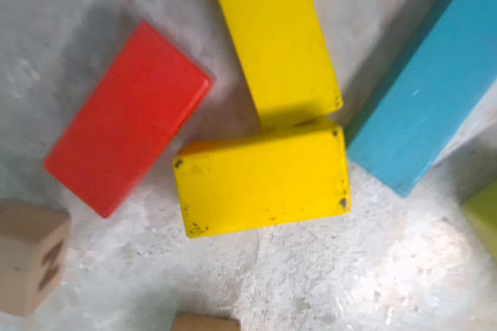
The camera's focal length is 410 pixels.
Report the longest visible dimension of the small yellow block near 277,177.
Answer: 0.06 metres.
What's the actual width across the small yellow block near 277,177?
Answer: 0.03 metres.
